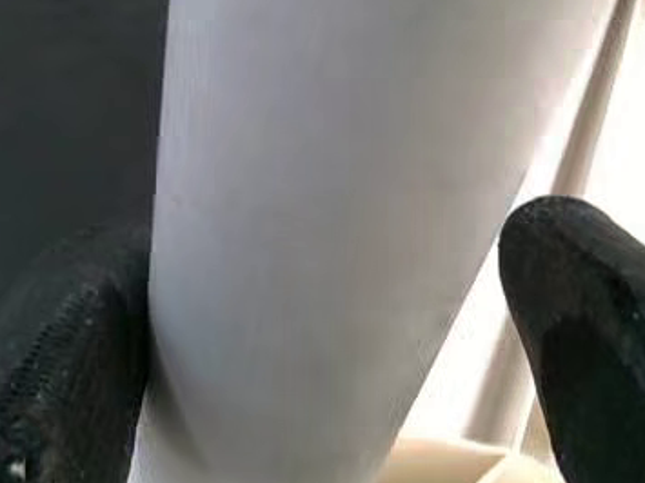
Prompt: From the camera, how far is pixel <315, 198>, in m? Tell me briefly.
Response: The distance between the lens and pixel <315, 198> is 0.062 m.

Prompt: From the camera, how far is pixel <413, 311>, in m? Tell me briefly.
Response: The distance between the lens and pixel <413, 311> is 0.075 m.

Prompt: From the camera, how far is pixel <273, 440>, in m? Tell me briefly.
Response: The distance between the lens and pixel <273, 440> is 0.084 m.

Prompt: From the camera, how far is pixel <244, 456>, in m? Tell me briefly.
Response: The distance between the lens and pixel <244, 456> is 0.087 m.

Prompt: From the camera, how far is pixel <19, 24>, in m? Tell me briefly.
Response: The distance between the lens and pixel <19, 24> is 0.337 m.

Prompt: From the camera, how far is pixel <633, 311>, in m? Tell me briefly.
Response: The distance between the lens and pixel <633, 311> is 0.072 m.

